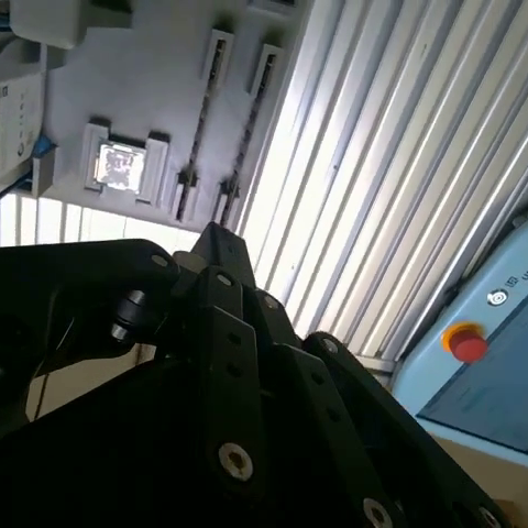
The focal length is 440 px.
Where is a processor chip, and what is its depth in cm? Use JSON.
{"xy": [121, 162], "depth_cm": 34.1}
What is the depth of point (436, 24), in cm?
30.9
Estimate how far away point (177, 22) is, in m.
0.303
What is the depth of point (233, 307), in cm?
11.0
